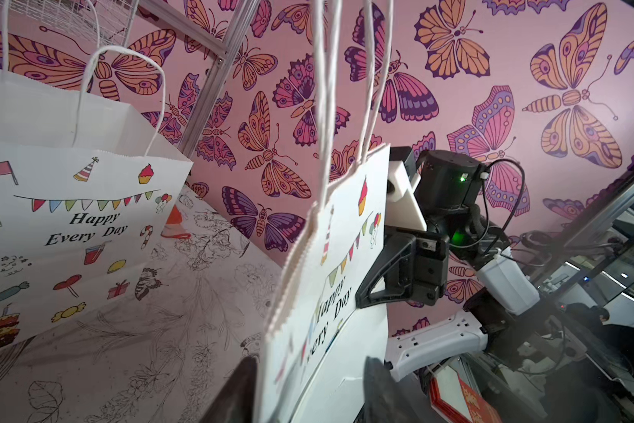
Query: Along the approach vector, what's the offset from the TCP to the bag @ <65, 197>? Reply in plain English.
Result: Measured along the approach axis, the fingertips are short of the bag @ <65, 197> by 18.3 cm.
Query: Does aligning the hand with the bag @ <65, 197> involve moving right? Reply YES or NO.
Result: NO
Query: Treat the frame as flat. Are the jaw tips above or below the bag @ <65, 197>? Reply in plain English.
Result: The jaw tips appear below the bag @ <65, 197> in the frame.
